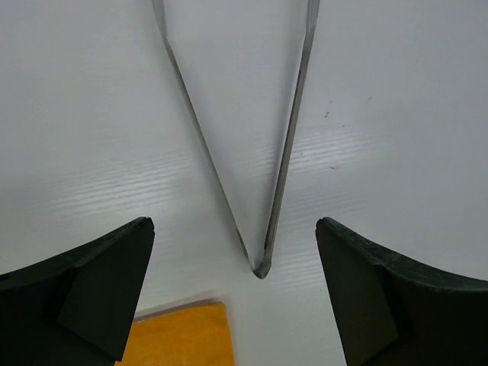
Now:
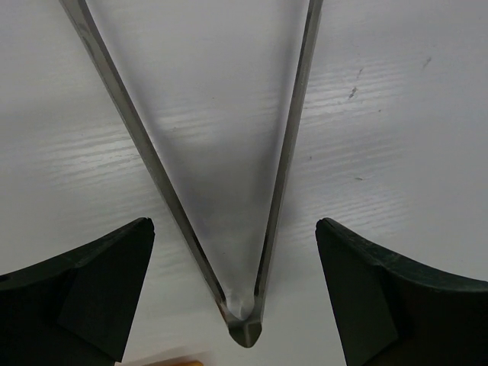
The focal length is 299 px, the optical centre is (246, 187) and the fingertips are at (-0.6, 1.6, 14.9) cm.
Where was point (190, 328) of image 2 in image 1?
[217, 274]
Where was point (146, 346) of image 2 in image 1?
[177, 291]
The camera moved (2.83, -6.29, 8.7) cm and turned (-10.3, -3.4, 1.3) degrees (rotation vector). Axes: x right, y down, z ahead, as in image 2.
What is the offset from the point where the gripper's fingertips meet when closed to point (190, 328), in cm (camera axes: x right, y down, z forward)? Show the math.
Same point in image 1: (217, 274)
Lens distortion: small
With the camera's turn undone = (217, 274) rotated by (10.3, 3.4, -1.3) degrees = (237, 218)
Shift in y = 218 - 328 = -110 px
Pixels from centre = 218 - 187 = 31 px
Depth = (focal length * move down - pixels from centre * move ahead) / shift = (299 * (-6.29) - 31 * 8.7) / (-110) = (-1880.71 - 269.7) / (-110) = -2150.41 / (-110) = 19.5 cm
Right of the camera = (x - centre x) * depth / focal length = (190 - 246) * 19.5 / 299 = -3.7 cm
Down from the camera = (y - centre y) * depth / focal length = (328 - 187) * 19.5 / 299 = 9.2 cm
Offset = (right, down, depth) - fingertips = (-3.7, 9.2, 19.5) - (-0.6, 1.6, 14.9) = (-3.1, 7.6, 4.6) cm
If I closed now, would that point be between the fingertips? no
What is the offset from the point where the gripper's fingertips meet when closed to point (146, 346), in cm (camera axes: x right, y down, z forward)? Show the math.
Same point in image 1: (177, 291)
Lens distortion: small
With the camera's turn undone = (177, 291) rotated by (10.3, 3.4, -1.3) degrees = (200, 234)
Shift in y = 234 - 346 = -112 px
Pixels from centre = 234 - 187 = 47 px
Depth = (focal length * move down - pixels from centre * move ahead) / shift = (299 * (-6.29) - 47 * 8.7) / (-112) = (-1880.71 - 408.9) / (-112) = -2289.61 / (-112) = 20.4 cm
Right of the camera ~ -6.9 cm
Down from the camera ~ 11.0 cm
Offset = (right, down, depth) - fingertips = (-6.9, 11.0, 20.4) - (-0.6, 1.6, 14.9) = (-6.3, 9.4, 5.5) cm
If I closed now, would that point be between the fingertips? no
